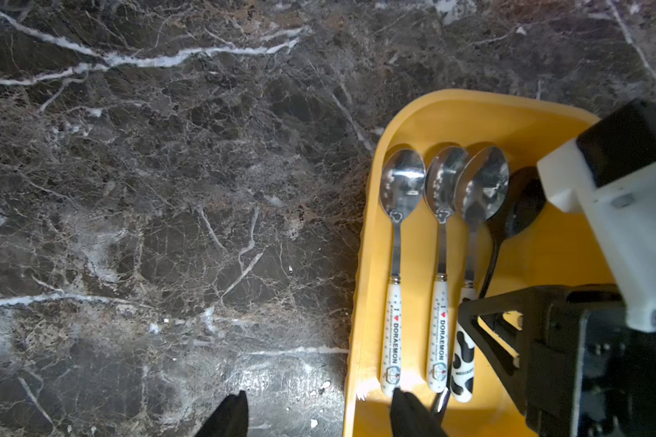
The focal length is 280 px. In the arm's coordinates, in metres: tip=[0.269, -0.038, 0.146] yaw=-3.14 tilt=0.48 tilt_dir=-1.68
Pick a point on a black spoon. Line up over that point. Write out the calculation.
Black spoon: pixel (518, 208)
Spot straight below the gripper: (305, 313)
Offset right in the picture ≈ 0.161 m
Offset up in the picture ≈ 0.078 m
Picture right, in the arm's axes = (cos(yaw), sin(yaw)) = (cos(-3.14), sin(-3.14)) = (-1.000, -0.002)
Picture up, in the arm's axes = (-sin(yaw), cos(yaw)) = (0.002, -1.000)
Move = offset right × picture right + offset up × picture up = 0.161 × (-1.000, -0.002) + 0.078 × (0.002, -1.000) = (-0.161, -0.078) m
Goal = tip + move = (0.269, -0.038) + (-0.161, -0.078) = (0.108, -0.116) m
Length of the move = √((-0.161)² + (-0.078)²) = 0.179 m
Lined up already (within 0.02 m)? 0.179 ≥ 0.02, so no
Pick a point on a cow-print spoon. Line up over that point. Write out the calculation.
Cow-print spoon: pixel (481, 187)
Spot straight below the gripper: (305, 313)
Offset right in the picture ≈ 0.124 m
Offset up in the picture ≈ 0.090 m
Picture right, in the arm's axes = (cos(yaw), sin(yaw)) = (cos(-3.14), sin(-3.14)) = (-1.000, -0.002)
Picture up, in the arm's axes = (-sin(yaw), cos(yaw)) = (0.002, -1.000)
Move = offset right × picture right + offset up × picture up = 0.124 × (-1.000, -0.002) + 0.090 × (0.002, -1.000) = (-0.124, -0.090) m
Goal = tip + move = (0.269, -0.038) + (-0.124, -0.090) = (0.145, -0.128) m
Length of the move = √((-0.124)² + (-0.090)²) = 0.153 m
Lined up already (within 0.02 m)? 0.153 ≥ 0.02, so no
